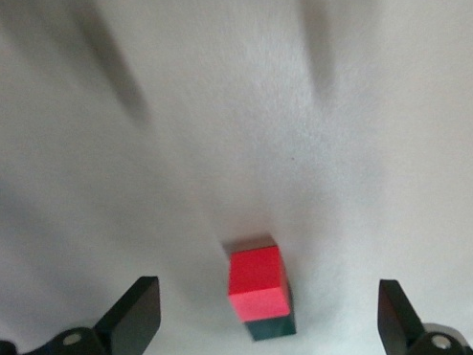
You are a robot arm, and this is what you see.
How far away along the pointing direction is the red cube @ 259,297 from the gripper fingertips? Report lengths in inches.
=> Roughly 2.8 inches.
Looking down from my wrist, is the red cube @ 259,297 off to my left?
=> yes
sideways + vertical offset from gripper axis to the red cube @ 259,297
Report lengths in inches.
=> Left: 0.5 inches / down: 1.2 inches.
